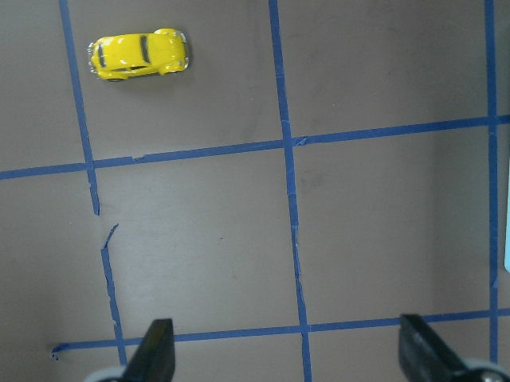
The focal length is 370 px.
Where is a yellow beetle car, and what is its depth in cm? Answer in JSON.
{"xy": [121, 57], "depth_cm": 40.7}
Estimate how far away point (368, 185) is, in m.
0.45
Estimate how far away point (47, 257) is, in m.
0.48
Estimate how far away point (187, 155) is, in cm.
45.2
